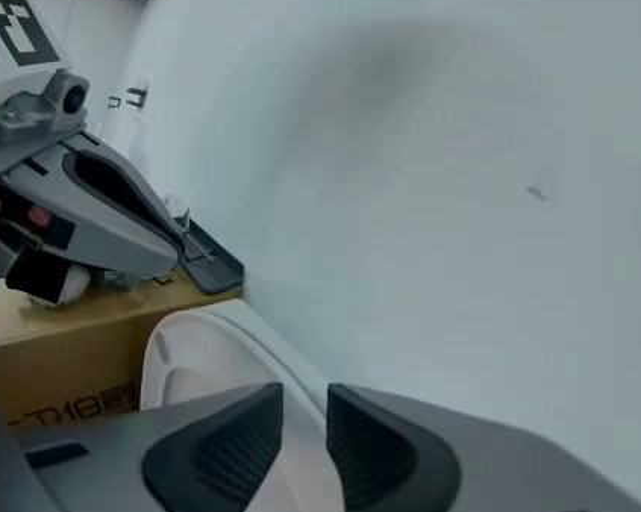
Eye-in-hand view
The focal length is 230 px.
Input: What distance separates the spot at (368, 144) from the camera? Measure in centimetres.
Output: About 34.2 cm
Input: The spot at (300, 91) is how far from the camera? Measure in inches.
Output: About 16.0 in
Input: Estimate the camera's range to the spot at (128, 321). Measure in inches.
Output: About 12.0 in
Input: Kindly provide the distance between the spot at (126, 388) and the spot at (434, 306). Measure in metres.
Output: About 0.611 m
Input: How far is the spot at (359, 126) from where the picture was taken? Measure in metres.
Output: About 0.348 m
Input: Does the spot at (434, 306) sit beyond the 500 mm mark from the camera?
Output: No
